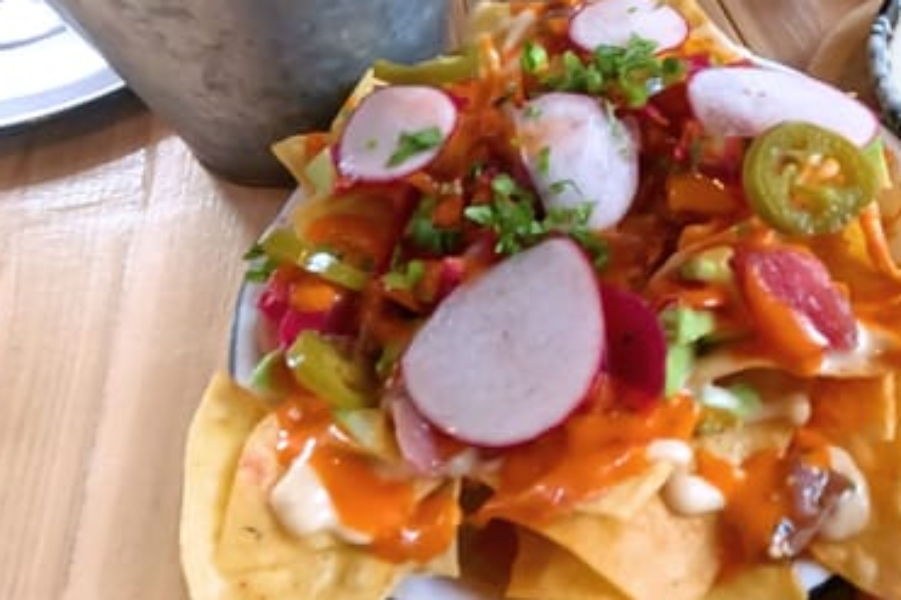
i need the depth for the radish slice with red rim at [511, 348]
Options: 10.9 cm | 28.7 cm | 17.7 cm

28.7 cm

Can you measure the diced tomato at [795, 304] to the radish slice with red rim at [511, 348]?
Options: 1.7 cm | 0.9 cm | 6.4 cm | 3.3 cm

6.4 cm

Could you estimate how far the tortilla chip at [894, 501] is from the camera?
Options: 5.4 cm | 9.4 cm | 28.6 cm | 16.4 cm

28.6 cm

